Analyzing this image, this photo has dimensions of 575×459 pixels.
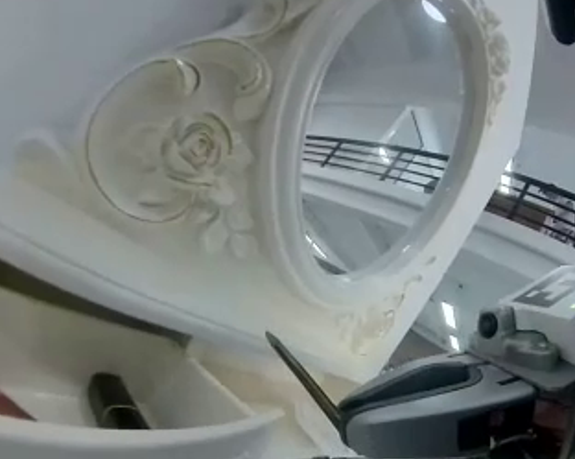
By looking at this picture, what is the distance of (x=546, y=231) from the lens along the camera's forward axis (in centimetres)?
238.5

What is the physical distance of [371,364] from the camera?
2.023 ft

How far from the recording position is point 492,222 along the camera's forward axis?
2568 millimetres

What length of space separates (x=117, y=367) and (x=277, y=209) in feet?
0.725

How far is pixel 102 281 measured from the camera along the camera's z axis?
11.8 cm

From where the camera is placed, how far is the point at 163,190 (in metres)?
0.247

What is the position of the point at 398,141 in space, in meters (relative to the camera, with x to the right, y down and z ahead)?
(1.814, -1.570, 4.651)

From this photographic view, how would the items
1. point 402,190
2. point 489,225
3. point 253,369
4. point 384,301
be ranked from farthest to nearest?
1. point 402,190
2. point 489,225
3. point 384,301
4. point 253,369

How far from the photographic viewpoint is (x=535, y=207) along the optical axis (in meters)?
2.607

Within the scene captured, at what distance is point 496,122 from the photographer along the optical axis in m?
0.607

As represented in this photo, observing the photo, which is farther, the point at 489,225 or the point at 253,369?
the point at 489,225

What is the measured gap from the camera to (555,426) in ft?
0.263

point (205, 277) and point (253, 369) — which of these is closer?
point (205, 277)

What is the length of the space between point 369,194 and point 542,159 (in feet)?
8.527

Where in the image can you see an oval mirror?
[397,131]

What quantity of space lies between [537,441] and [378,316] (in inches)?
19.13

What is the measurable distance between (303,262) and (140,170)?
214 mm

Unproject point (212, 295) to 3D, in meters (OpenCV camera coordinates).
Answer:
(-0.086, 0.072, 0.309)
